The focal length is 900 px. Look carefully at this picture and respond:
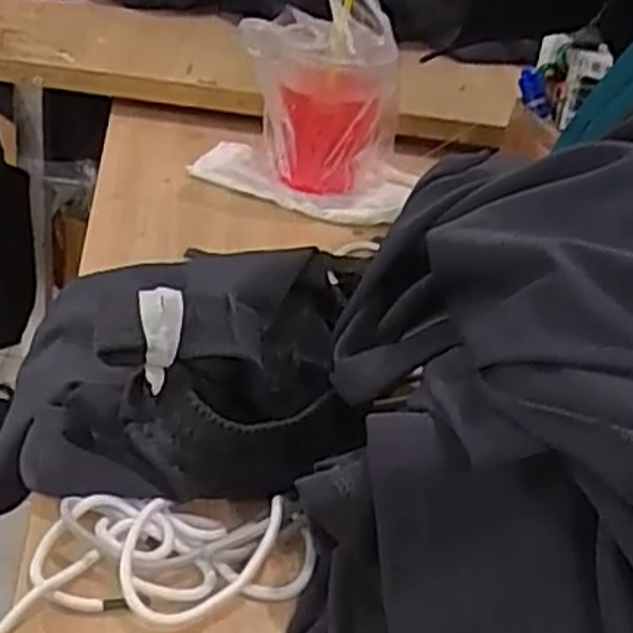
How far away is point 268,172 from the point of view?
0.914 meters

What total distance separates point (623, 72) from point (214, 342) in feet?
0.990

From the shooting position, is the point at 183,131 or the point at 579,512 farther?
the point at 183,131

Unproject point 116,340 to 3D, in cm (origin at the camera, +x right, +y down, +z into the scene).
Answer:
(-11.2, 1.4, 49.7)

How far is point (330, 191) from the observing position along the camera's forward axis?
2.935ft

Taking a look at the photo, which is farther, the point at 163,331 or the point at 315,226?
the point at 315,226

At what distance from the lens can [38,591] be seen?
442 mm

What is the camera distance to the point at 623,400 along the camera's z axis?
0.321 metres

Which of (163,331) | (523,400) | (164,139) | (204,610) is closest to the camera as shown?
(523,400)

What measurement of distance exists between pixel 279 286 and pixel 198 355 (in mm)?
105

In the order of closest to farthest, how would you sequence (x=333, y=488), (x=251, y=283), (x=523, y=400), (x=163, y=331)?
1. (x=523, y=400)
2. (x=333, y=488)
3. (x=163, y=331)
4. (x=251, y=283)

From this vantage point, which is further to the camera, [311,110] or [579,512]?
[311,110]

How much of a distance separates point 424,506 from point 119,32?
849 mm

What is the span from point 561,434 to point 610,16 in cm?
52.6

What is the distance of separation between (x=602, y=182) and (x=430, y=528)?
6.48 inches

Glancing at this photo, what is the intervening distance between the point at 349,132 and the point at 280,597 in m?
0.503

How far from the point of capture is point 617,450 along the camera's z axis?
1.042ft

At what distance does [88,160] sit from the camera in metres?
1.205

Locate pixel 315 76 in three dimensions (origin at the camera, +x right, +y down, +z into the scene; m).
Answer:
(-0.001, -0.228, 0.869)

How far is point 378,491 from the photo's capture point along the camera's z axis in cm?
37.9

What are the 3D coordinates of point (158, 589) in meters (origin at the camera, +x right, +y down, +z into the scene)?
(-0.082, 0.143, 0.459)

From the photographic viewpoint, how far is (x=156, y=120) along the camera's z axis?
3.301ft

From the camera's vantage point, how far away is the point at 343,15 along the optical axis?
2.794 feet
